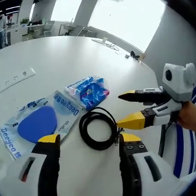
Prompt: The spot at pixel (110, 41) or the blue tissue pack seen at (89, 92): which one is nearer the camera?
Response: blue tissue pack seen at (89, 92)

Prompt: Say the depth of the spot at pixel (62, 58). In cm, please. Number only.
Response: 38.8

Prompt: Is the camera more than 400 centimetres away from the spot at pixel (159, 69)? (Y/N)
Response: N

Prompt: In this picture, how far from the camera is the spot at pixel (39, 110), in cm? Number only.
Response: 17.5

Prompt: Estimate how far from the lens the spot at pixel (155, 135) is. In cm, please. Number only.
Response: 28.6

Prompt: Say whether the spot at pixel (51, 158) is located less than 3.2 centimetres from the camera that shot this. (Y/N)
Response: N

